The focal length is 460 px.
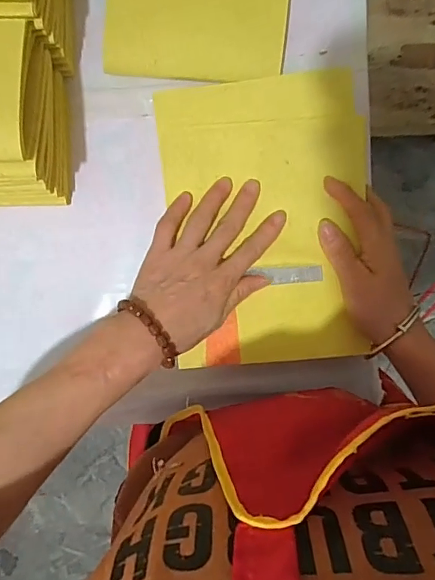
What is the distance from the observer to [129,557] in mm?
203

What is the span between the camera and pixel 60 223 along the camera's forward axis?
1.483ft

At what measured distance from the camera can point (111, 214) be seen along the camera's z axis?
0.448 metres

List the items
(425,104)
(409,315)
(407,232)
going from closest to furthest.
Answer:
(409,315) → (425,104) → (407,232)

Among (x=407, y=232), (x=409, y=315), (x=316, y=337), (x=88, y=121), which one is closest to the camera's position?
(x=409, y=315)

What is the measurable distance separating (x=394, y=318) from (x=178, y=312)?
0.534 ft

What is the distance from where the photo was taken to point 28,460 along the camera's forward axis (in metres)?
0.298

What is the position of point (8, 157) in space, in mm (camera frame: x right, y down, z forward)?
(-155, -98, 336)

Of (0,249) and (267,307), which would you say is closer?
(267,307)

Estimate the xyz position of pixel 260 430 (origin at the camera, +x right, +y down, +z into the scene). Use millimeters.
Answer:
(28, 90, 304)

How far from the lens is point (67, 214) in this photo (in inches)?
17.72

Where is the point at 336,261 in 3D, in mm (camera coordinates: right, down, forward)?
(94, -23, 372)

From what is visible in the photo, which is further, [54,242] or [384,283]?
[54,242]

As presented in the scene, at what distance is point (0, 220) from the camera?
0.451 meters

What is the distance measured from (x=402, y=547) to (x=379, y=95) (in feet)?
4.190

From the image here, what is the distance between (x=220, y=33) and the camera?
1.359ft

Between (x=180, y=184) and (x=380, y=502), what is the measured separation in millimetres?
270

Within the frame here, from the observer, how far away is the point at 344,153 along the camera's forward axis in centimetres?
36.7

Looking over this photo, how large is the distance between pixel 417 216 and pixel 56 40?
1.162m

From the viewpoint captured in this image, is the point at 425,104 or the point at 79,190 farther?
the point at 425,104

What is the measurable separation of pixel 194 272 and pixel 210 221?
0.146 feet

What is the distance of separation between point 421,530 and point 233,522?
77 millimetres

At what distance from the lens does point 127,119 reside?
431mm
